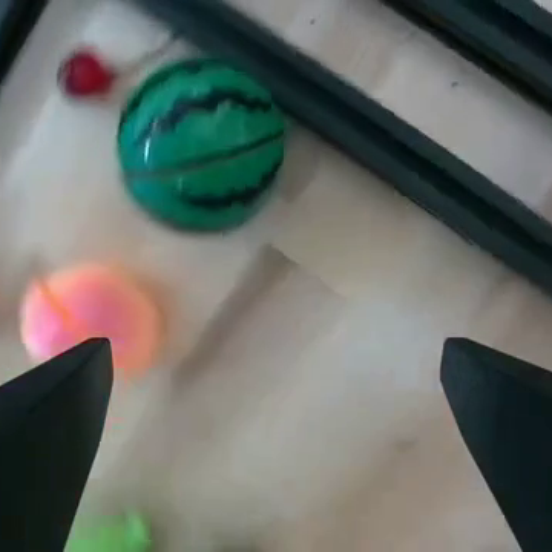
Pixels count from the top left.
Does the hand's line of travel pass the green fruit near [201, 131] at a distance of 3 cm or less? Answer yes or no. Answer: no
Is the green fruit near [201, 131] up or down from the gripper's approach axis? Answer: up
